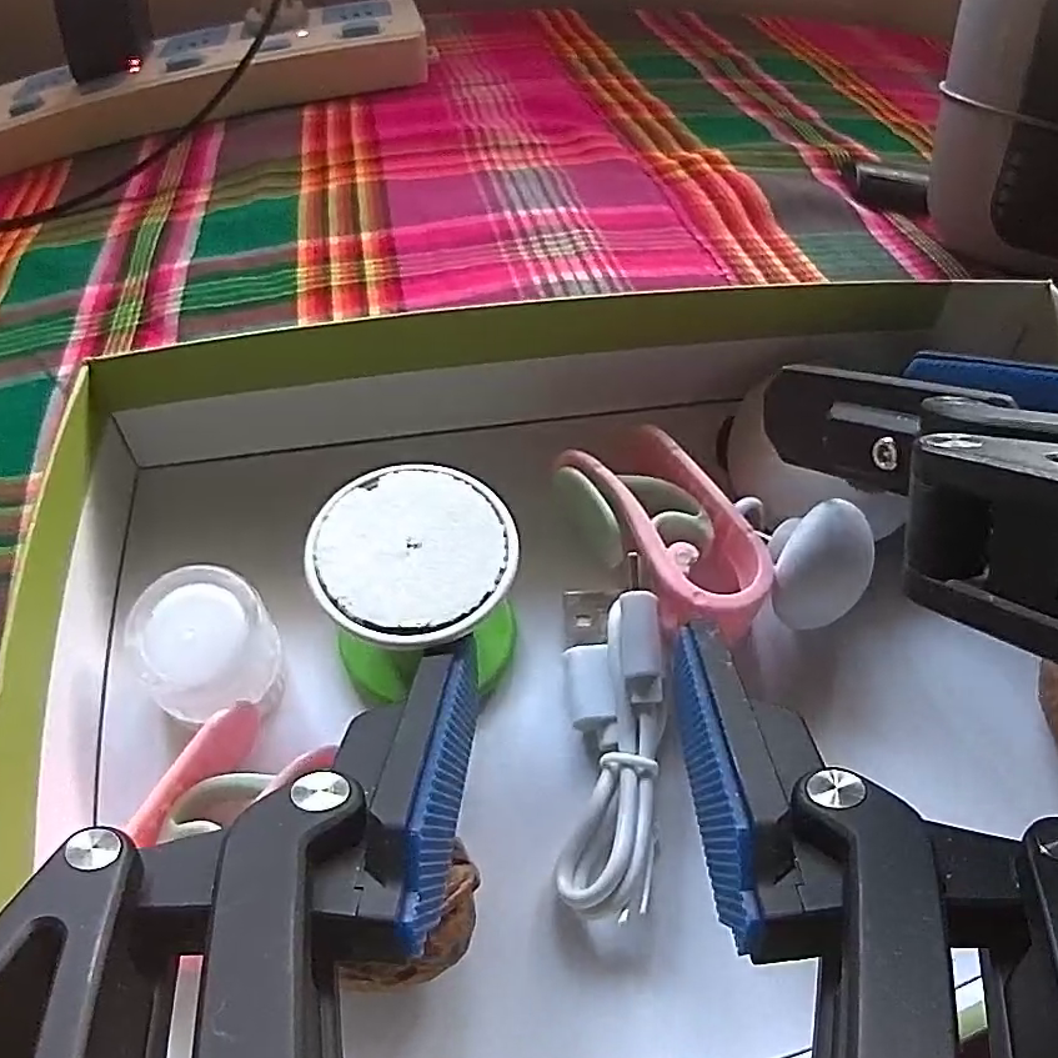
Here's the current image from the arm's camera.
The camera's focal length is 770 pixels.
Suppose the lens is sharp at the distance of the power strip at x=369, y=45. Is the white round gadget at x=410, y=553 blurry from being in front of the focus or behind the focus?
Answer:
in front of the focus
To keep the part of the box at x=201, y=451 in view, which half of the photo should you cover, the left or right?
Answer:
right
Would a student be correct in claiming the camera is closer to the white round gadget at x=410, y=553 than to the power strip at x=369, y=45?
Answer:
yes
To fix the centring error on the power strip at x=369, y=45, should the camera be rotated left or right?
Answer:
left
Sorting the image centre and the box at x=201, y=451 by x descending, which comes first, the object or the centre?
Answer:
the centre
